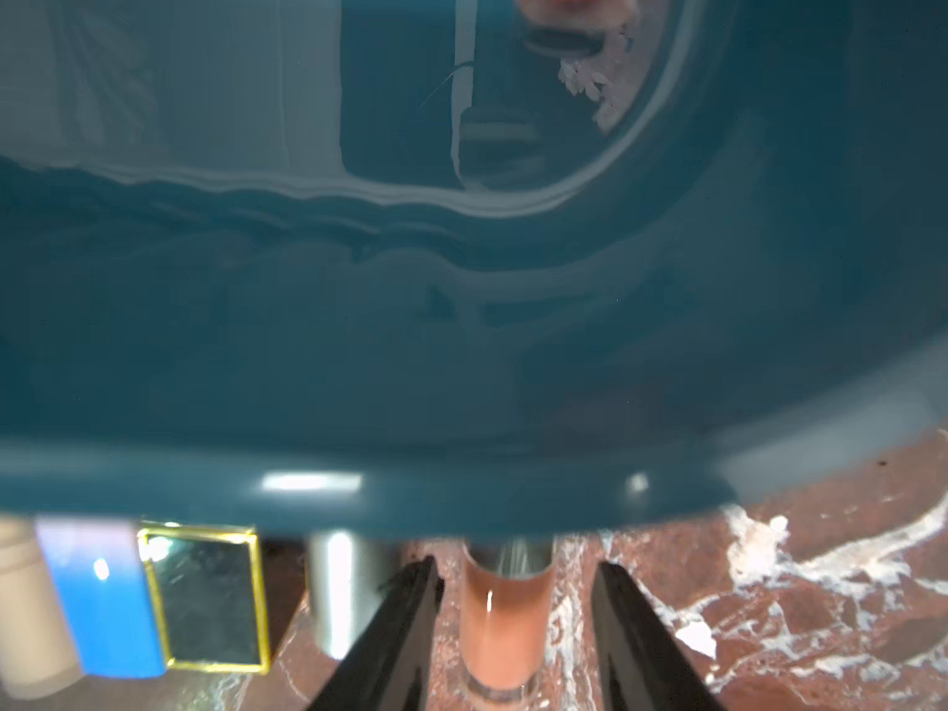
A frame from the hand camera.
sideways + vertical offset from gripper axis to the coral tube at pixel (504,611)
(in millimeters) Left 3 millimetres; down 4 millimetres.
